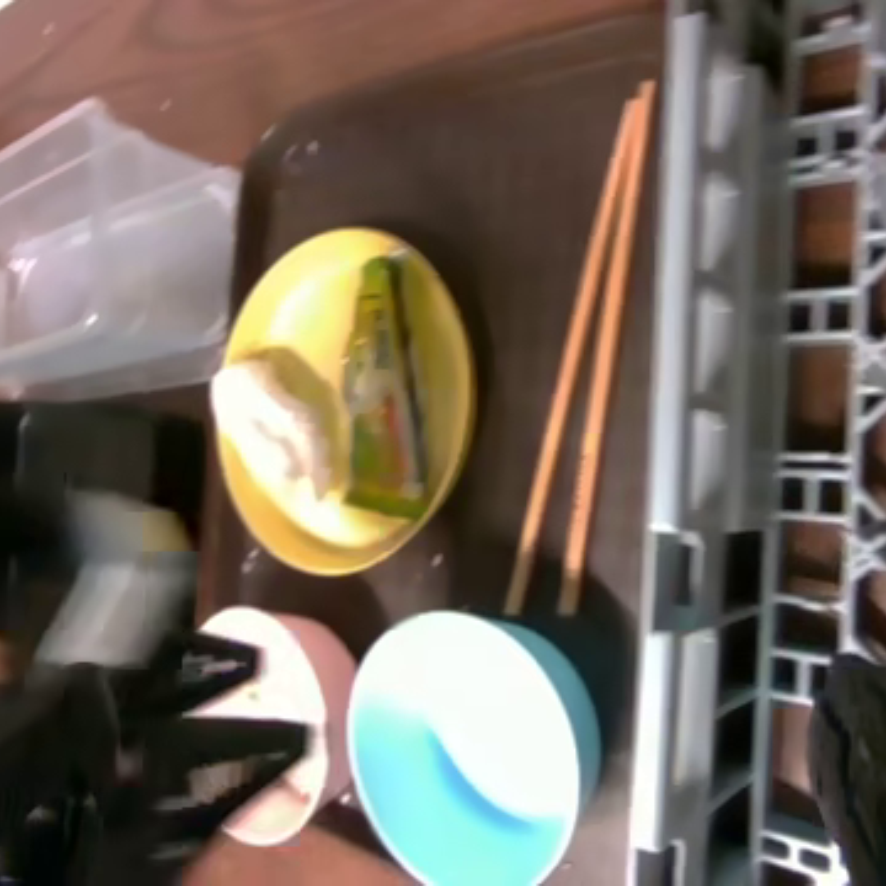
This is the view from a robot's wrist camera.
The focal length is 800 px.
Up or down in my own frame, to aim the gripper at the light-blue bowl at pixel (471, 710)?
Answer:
Shift down.
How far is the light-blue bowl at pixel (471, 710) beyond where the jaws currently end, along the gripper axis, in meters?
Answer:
Estimated 0.223 meters.
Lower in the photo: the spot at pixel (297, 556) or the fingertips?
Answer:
The fingertips are lower in the photo.
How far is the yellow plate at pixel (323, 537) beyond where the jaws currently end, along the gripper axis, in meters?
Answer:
Estimated 0.315 meters.
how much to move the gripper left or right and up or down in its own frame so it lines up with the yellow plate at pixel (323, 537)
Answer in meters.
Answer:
Shift 0.074 meters to the left and 0.167 meters down.
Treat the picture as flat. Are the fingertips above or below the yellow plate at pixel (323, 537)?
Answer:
In the picture, the fingertips are below the yellow plate at pixel (323, 537).
